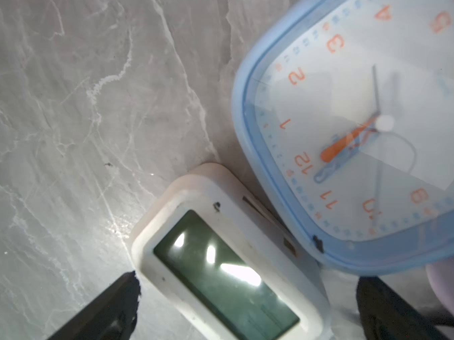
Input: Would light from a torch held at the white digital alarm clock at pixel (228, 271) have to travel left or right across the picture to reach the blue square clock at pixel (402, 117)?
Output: right
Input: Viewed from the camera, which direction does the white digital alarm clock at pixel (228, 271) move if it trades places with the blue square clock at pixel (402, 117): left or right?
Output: right
